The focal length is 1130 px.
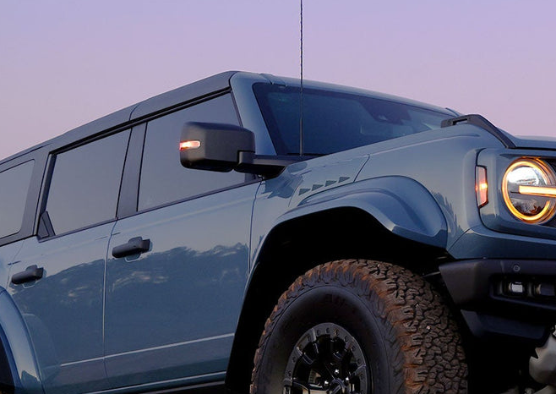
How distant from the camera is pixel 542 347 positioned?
432 centimetres

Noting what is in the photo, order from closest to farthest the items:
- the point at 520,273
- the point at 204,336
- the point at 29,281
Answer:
the point at 520,273 → the point at 204,336 → the point at 29,281

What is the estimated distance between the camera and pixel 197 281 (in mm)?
5583

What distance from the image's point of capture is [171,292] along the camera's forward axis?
18.9ft

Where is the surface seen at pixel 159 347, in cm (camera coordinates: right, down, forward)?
(-60, 76, 581)

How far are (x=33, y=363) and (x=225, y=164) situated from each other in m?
2.33

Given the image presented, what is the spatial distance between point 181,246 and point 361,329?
1.55 meters

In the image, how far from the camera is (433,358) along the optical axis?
4.20m

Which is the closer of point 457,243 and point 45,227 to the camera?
point 457,243

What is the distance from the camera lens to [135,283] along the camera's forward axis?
19.7ft

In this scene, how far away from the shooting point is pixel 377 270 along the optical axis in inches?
177

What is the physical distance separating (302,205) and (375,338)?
0.80 metres

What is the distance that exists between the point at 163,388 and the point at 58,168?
2101mm

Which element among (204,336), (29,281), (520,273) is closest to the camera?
(520,273)

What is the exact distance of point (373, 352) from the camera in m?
4.36

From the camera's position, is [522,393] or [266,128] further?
[266,128]

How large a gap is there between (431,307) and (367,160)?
0.81m

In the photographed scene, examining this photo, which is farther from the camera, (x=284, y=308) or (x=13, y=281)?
(x=13, y=281)

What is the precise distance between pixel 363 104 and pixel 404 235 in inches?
69.7

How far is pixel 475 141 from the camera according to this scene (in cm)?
447

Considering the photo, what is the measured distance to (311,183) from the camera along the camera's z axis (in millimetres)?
5060

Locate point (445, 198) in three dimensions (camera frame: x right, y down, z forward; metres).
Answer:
(0.66, 0.00, 4.44)

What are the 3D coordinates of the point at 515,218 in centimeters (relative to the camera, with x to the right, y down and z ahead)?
(92, 8, 433)
